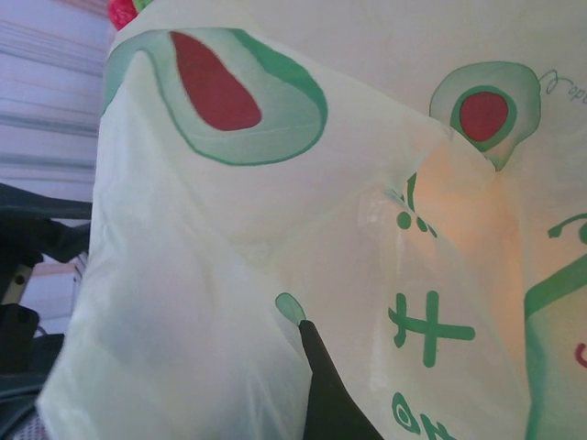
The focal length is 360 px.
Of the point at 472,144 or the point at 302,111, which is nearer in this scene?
the point at 472,144

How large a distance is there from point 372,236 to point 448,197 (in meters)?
0.056

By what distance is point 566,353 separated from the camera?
18.0 cm

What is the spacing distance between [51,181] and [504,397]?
768 mm

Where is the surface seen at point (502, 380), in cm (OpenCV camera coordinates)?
(11.8, 9.1, 20.0)

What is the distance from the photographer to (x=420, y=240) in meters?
0.232

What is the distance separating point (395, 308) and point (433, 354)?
0.036 metres

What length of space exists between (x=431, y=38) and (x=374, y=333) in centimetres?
19.8

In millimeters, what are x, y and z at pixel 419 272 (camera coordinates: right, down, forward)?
(82, 35, 231)

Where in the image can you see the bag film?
(230, 248)

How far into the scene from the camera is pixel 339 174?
0.849 feet

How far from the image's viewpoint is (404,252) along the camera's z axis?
0.238m

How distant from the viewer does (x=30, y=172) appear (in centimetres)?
65.5

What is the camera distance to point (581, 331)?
176 mm

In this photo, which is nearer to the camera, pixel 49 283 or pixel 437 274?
pixel 437 274

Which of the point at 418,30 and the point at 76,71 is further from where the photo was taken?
the point at 76,71

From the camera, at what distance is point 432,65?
22.6cm

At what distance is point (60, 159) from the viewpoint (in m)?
0.677
